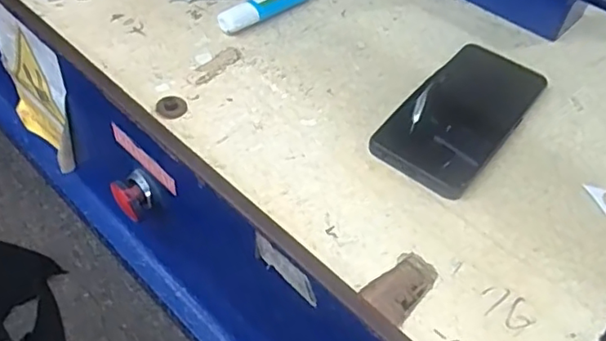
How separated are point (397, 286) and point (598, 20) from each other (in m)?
0.366

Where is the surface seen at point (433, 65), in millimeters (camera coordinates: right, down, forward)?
(110, -89, 508)

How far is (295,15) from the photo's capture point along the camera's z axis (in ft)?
1.790

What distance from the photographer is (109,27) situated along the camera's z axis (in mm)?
505

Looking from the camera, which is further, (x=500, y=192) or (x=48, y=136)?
(x=48, y=136)

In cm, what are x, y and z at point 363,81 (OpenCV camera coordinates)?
(5.0, -7.4, 49.5)

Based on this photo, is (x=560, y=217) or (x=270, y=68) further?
(x=270, y=68)

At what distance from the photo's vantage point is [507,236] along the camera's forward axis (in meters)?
0.402

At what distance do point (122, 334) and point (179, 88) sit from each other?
1.004ft

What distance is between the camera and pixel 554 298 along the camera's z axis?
0.376m

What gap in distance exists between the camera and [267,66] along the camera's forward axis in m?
0.496

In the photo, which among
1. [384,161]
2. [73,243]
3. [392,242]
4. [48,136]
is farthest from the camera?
[73,243]

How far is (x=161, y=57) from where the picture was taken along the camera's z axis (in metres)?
0.486

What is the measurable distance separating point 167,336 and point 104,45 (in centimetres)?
31.8

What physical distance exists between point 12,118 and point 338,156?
430 mm

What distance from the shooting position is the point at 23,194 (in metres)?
0.721

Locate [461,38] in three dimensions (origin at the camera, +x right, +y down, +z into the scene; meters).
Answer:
(0.141, -0.117, 0.534)

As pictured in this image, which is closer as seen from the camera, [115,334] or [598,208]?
[598,208]

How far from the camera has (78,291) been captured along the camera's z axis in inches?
25.82

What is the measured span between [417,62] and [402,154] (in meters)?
0.115

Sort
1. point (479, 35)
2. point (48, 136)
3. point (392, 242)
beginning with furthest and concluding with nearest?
point (48, 136) > point (479, 35) > point (392, 242)

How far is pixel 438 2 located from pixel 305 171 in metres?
0.265

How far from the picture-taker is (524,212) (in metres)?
0.418
